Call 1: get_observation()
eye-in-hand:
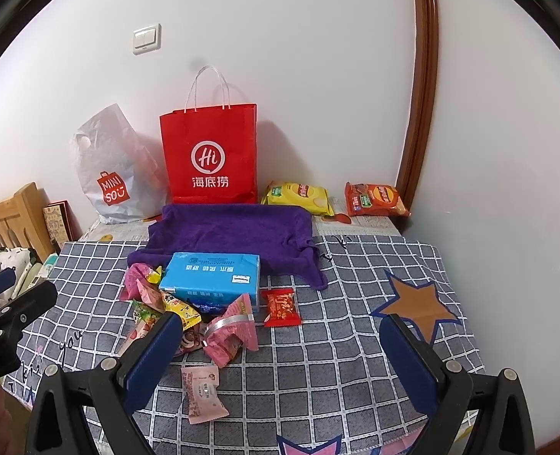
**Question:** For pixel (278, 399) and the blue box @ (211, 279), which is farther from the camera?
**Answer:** the blue box @ (211, 279)

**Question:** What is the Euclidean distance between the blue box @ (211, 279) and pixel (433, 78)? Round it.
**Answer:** approximately 77 cm

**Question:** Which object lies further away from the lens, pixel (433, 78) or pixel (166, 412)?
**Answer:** pixel (433, 78)

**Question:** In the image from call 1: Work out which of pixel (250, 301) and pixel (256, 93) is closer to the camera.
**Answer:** pixel (250, 301)

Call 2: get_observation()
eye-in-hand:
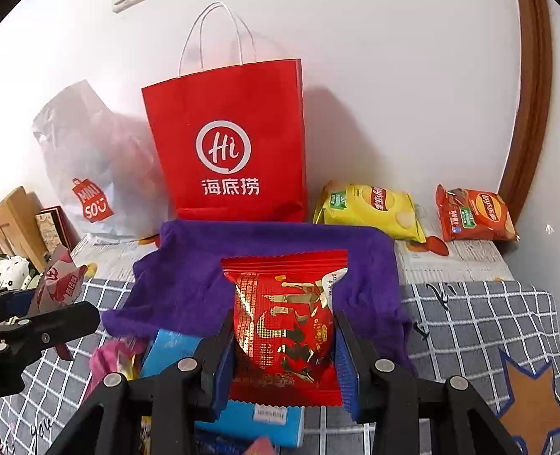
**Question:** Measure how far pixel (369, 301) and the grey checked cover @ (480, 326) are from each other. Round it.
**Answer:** approximately 17 cm

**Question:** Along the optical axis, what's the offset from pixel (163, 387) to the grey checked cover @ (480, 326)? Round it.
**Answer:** approximately 18 cm

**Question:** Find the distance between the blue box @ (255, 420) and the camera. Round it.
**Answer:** approximately 16 cm

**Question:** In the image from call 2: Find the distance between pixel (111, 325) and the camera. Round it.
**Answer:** approximately 26 cm

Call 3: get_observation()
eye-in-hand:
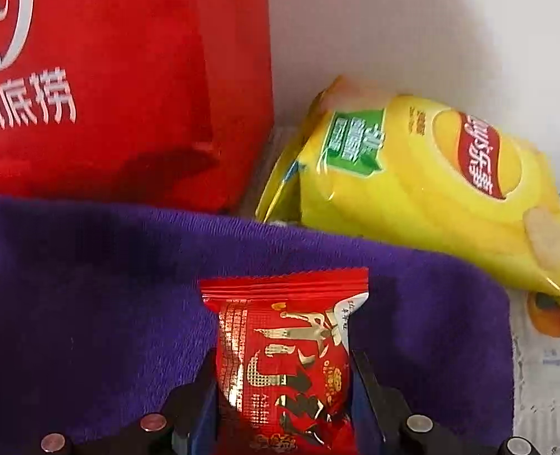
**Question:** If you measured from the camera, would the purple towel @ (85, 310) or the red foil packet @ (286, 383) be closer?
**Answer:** the red foil packet

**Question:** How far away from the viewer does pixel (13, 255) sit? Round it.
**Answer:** approximately 16 cm

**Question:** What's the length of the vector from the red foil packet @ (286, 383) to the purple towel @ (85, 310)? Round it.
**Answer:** approximately 11 cm

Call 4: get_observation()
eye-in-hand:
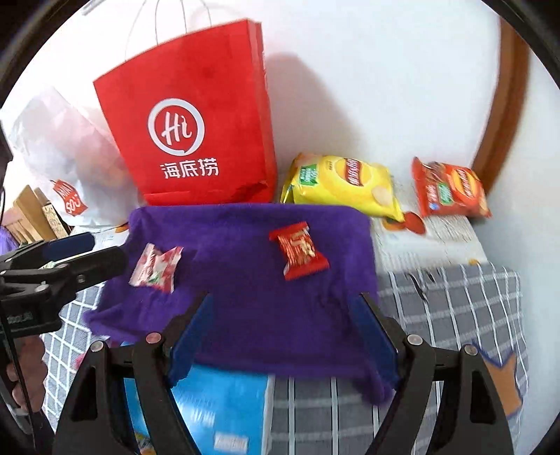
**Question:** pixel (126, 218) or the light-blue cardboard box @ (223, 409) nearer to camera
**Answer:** the light-blue cardboard box @ (223, 409)

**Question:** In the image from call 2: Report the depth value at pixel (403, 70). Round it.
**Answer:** approximately 34 cm

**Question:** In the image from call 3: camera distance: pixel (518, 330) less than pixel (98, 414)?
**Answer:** no

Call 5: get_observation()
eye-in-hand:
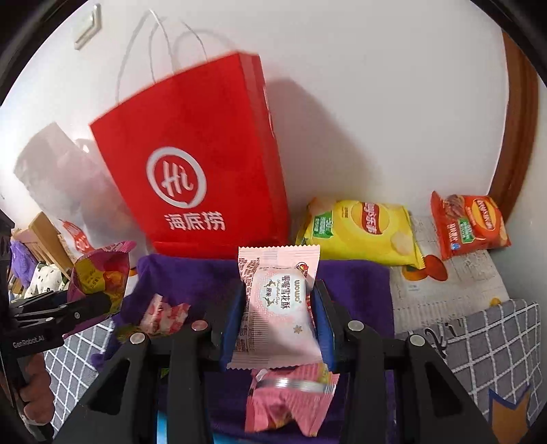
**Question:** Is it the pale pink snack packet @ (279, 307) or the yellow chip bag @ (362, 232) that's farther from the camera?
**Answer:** the yellow chip bag

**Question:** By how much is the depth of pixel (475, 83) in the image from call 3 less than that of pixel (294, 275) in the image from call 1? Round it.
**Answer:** 24 cm

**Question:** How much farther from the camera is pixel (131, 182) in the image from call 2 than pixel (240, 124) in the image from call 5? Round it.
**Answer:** 21 cm

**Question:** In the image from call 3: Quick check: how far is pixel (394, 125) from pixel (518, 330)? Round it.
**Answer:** approximately 13 cm

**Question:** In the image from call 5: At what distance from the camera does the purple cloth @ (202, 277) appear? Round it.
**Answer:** approximately 28 cm

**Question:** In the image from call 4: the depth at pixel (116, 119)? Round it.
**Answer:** approximately 20 cm

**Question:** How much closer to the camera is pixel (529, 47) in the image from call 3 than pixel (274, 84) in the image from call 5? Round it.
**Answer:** 8 cm

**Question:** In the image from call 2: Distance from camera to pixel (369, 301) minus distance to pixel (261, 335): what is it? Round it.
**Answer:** approximately 20 cm

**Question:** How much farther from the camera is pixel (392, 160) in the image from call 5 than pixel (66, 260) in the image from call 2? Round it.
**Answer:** 16 cm

